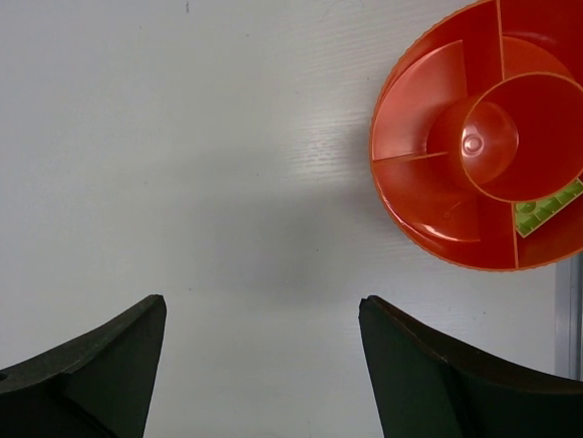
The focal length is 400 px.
<question>How should the gripper move sideways to get away from the lime plastic brick near (533,215): to the left or to the right?</question>
<answer>left</answer>
<question>Which lateral direction increases the gripper's distance from the orange round cup near (477,128)?</question>
<answer>left</answer>
<question>Is a 10 inches forward movement of the gripper going to undershoot the orange round cup near (477,128) with the fingertips? Write 1 for yes and 0 for no.</question>
<answer>0</answer>
